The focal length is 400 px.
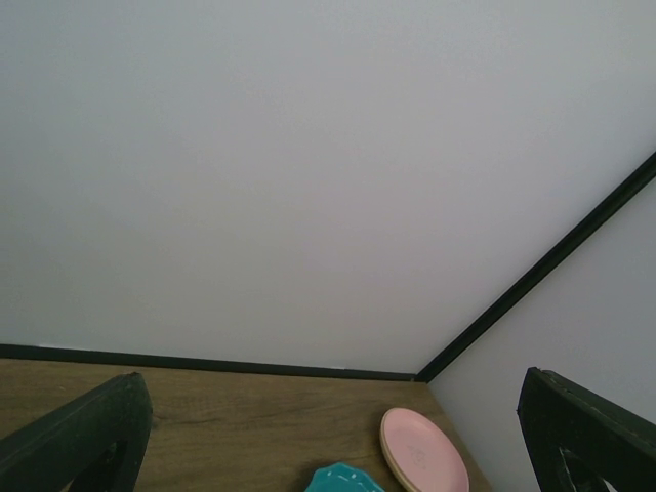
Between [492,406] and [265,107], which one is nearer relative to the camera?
[265,107]

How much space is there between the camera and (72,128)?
0.386 metres

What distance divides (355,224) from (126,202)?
325mm

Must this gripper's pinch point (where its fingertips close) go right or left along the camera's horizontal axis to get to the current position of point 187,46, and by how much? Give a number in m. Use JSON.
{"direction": "left", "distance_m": 0.140}

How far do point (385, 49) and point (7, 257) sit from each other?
488 mm

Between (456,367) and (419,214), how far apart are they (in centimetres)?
57.4

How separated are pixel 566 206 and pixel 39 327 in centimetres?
97.5

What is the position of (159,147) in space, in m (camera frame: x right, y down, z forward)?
(-0.187, -0.111, 0.432)

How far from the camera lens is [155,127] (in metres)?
0.417

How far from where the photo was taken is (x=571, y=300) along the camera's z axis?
919 mm

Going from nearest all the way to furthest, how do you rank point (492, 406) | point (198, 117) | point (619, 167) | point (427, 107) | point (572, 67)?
point (198, 117) → point (427, 107) → point (572, 67) → point (619, 167) → point (492, 406)

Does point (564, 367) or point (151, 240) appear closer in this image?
point (151, 240)

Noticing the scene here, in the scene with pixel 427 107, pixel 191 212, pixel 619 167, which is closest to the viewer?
pixel 191 212

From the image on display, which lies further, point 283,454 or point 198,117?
point 283,454

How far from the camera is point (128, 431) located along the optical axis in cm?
8.5

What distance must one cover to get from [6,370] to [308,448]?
0.436 metres

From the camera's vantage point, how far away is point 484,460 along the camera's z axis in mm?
960

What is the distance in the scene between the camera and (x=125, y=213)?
46.4 centimetres

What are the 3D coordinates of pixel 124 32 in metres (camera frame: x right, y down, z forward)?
(-0.185, -0.194, 0.354)

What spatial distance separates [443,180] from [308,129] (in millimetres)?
266

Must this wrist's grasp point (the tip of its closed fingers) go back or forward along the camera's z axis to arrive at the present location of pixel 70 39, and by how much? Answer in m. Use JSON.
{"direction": "forward", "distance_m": 0.246}

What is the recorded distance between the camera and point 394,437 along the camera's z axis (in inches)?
31.12

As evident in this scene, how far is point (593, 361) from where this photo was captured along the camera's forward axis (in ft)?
2.815

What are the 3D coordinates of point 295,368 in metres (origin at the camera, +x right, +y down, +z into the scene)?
(-0.074, 0.242, 0.817)

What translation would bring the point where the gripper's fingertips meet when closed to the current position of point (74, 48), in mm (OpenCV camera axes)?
(-226, -210, 252)

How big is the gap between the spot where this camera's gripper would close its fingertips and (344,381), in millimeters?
803

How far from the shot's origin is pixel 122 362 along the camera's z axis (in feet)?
1.921
